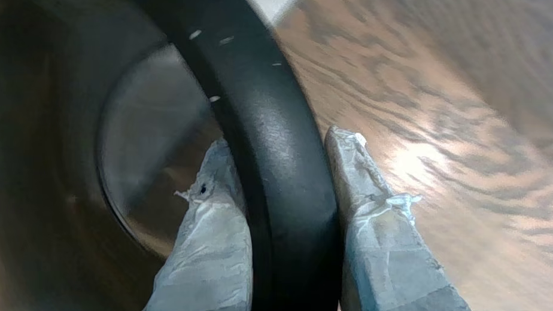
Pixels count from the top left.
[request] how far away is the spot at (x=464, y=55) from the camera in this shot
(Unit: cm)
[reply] 46.1 centimetres
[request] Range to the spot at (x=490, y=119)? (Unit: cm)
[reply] 45.1 centimetres
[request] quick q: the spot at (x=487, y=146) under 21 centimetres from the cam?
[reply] nope
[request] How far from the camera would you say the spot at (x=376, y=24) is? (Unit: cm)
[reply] 46.9 centimetres
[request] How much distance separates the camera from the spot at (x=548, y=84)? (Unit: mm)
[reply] 456 millimetres
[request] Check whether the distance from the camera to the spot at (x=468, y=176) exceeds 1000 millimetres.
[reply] nope
